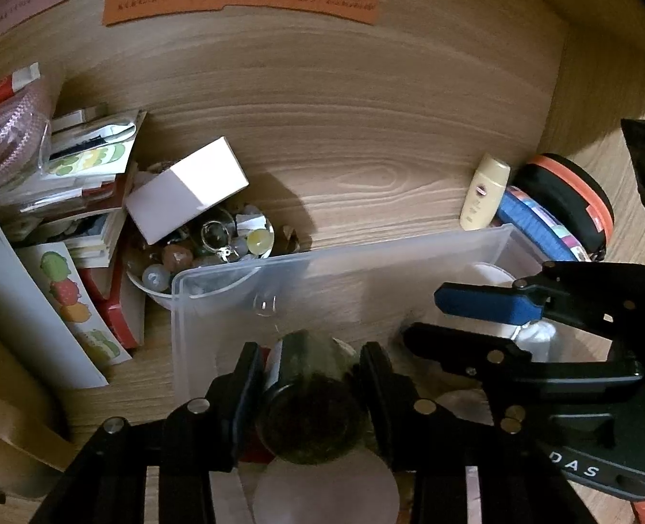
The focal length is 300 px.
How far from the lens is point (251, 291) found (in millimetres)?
167

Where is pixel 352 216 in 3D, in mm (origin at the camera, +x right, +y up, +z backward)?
(32, 48, -306)

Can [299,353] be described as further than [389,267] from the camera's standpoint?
No

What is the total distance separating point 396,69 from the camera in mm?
217

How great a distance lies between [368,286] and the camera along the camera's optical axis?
198 millimetres

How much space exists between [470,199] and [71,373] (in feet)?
1.41

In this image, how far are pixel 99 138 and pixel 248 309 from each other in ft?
0.46

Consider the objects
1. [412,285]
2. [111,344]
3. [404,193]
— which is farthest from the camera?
[404,193]

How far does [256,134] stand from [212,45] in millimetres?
83

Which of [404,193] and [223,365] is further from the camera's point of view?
[404,193]

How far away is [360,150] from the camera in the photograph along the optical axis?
26.2cm

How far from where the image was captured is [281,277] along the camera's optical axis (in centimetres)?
16.4

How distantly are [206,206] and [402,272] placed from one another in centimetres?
13.3

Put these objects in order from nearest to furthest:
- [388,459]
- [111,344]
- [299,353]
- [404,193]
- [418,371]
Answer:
[388,459] < [299,353] < [111,344] < [418,371] < [404,193]

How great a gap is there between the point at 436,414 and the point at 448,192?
12.72 inches

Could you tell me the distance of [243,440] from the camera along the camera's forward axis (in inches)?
2.83

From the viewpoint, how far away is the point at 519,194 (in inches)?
12.04

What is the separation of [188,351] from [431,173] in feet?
0.99

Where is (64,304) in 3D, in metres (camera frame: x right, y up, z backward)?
(-0.136, -0.021, -0.110)

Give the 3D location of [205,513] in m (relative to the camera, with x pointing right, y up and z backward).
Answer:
(-0.023, -0.050, -0.039)

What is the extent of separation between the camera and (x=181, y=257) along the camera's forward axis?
160 mm

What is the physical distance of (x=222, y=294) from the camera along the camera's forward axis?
15.9 cm

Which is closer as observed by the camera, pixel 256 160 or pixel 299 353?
pixel 299 353
